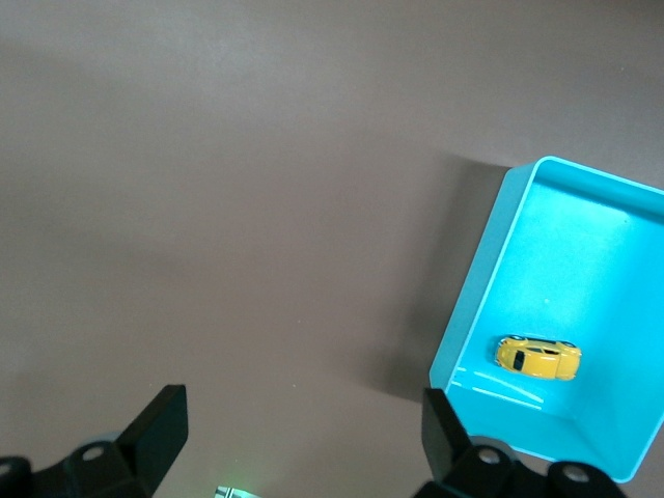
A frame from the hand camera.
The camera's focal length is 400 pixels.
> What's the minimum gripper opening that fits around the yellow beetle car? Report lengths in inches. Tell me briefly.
That'd be about 1.9 inches.
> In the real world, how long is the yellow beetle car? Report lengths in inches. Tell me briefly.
3.9 inches.
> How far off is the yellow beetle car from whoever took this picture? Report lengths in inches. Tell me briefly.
Around 19.7 inches.
